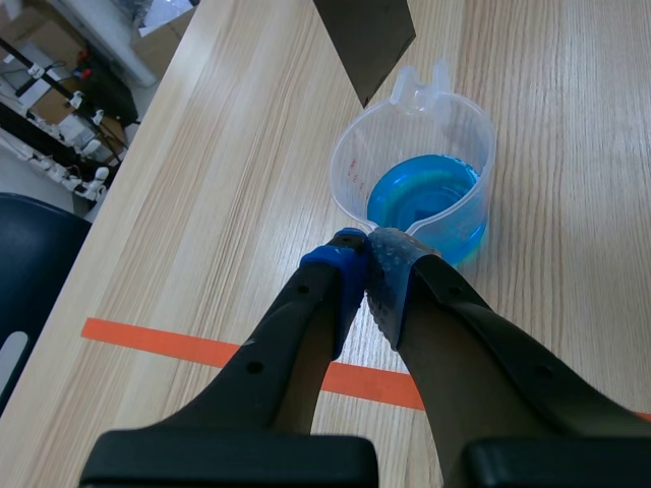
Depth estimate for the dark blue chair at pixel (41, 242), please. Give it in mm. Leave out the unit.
499
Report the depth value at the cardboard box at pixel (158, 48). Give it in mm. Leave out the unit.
2026
